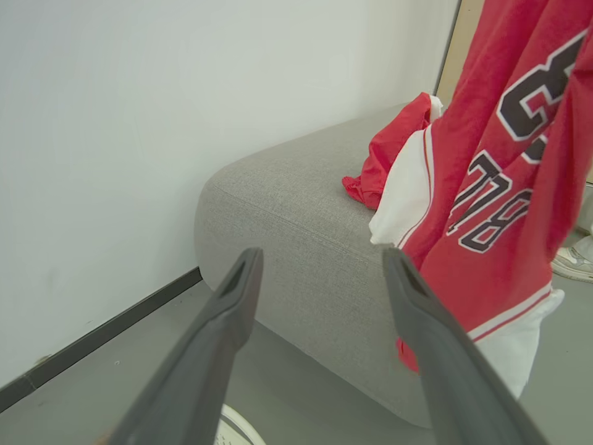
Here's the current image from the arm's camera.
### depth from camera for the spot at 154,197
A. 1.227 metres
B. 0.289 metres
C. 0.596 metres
C.

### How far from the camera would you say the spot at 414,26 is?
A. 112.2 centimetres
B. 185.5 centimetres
A.

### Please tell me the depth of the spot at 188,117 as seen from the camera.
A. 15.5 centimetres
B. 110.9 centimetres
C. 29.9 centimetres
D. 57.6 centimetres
D.

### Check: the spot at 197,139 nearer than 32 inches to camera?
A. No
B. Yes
B.

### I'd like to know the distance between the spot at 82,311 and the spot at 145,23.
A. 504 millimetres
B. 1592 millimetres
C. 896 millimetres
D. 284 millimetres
A.

